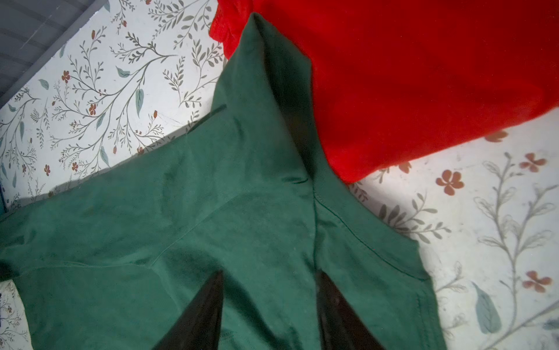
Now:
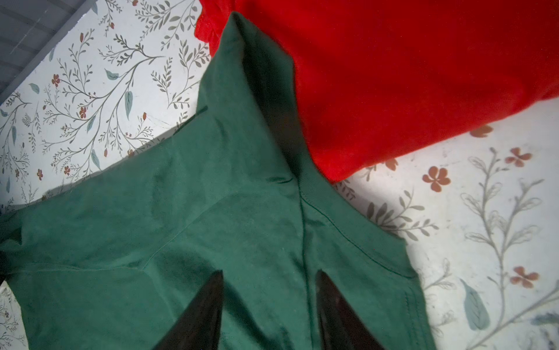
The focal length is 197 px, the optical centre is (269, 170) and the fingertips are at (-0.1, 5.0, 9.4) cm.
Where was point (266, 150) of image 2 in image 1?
[283, 150]
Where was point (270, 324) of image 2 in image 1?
[279, 324]
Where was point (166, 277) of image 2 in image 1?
[175, 275]
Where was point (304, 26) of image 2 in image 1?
[322, 28]
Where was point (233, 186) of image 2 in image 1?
[246, 185]
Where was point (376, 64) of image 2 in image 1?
[393, 67]
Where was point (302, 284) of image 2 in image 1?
[313, 284]
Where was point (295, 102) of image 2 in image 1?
[311, 103]
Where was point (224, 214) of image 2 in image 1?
[236, 213]
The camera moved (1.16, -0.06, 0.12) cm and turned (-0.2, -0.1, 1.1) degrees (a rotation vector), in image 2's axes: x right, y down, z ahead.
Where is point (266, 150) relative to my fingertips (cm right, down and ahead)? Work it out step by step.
Same point in image 1: (283, 150)
Lens distortion: small
With the camera's turn undone = (283, 150) rotated by (0.2, 0.1, -1.1) degrees = (283, 149)
Parallax in x = 283 - 266 = 17 px
Pixels from centre = 283 - 269 = 14 px
Depth = (focal length * move right - pixels from centre * move ahead) / parallax = (197 * 1.16 - 14 * 0.12) / 17 = (228.52 - 1.68) / 17 = 226.84 / 17 = 13.3 cm
Right of the camera = (x - centre x) * depth / focal length = (266 - 269) * 13.3 / 197 = -0.2 cm
Down from the camera = (y - centre y) * depth / focal length = (150 - 170) * 13.3 / 197 = -1.4 cm
Offset = (right, down, depth) - fingertips = (-0.2, -1.4, 13.3) - (-0.1, 5.0, 9.4) = (-0.1, -6.4, 3.9) cm
Between the fingers? no
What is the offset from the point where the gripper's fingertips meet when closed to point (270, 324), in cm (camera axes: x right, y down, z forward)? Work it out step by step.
Same point in image 1: (279, 324)
Lens distortion: small
With the camera's turn undone = (279, 324) rotated by (0.2, 0.1, -1.1) degrees = (282, 323)
Parallax in x = 282 - 270 = 12 px
Pixels from centre = 282 - 269 = 13 px
Depth = (focal length * move right - pixels from centre * move ahead) / parallax = (197 * 1.16 - 13 * 0.12) / 12 = (228.52 - 1.56) / 12 = 226.96 / 12 = 18.9 cm
Right of the camera: about 0.1 cm
Down from the camera: about 13.8 cm
Offset = (right, down, depth) - fingertips = (0.1, 13.8, 18.9) - (-0.1, 5.0, 9.4) = (0.2, 8.8, 9.5) cm
Between the fingers? no
